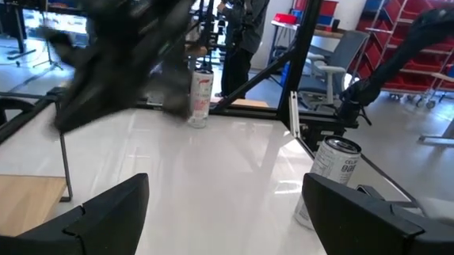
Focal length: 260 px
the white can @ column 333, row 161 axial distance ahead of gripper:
24.3 cm
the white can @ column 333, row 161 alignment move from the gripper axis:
right 17.9 cm / down 10.1 cm
